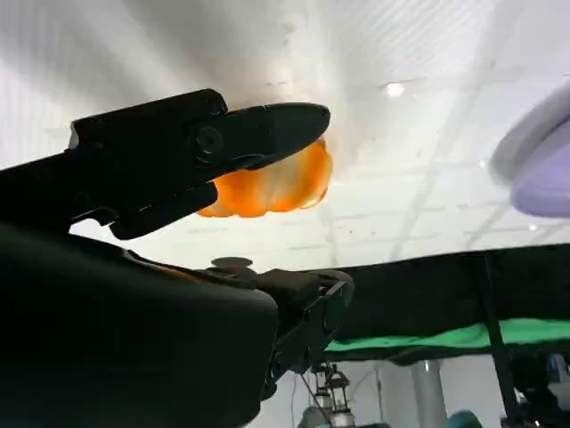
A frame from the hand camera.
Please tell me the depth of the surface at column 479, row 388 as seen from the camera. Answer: 160 centimetres
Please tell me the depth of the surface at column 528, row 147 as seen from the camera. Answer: 24 centimetres
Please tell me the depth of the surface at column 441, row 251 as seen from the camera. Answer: 48 centimetres
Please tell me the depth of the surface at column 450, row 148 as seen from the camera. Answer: 24 centimetres
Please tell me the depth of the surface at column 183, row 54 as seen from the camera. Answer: 16 centimetres
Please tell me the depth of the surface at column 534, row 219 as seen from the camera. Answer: 38 centimetres
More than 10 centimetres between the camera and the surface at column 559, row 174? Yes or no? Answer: Yes
